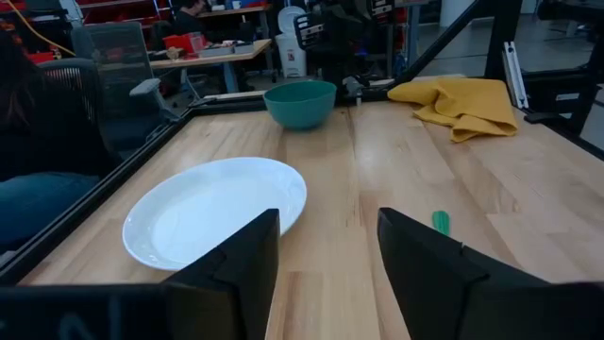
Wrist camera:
**Question:** Would the centre of the photo get closer to the teal handle if the teal handle were nudged slightly rightward?
**Answer:** no

**Question:** If one sentence says the teal handle is not left of centre and another says the teal handle is not right of centre, which sentence is wrong, the second or the first?
**Answer:** the second

